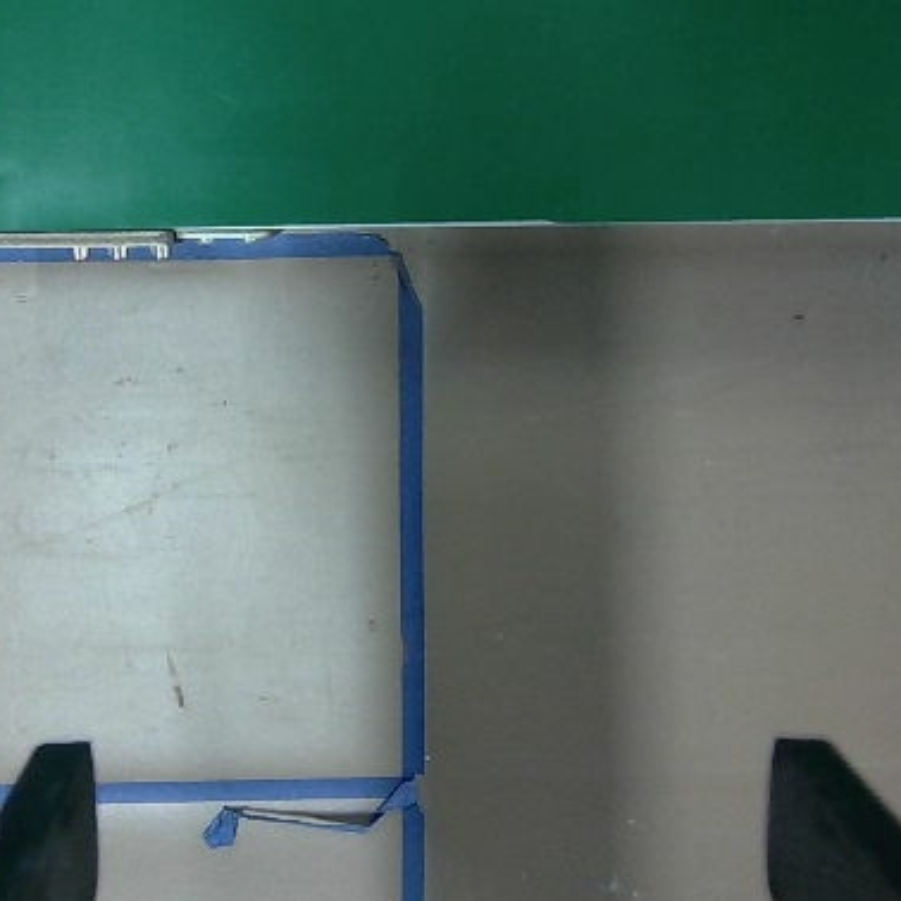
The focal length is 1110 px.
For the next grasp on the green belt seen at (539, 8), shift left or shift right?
Right, no doubt.
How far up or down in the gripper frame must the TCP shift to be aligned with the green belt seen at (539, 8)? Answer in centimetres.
The gripper should go 15.3 centimetres up.
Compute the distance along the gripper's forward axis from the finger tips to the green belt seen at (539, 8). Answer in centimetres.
22.8 centimetres in the pointing direction.
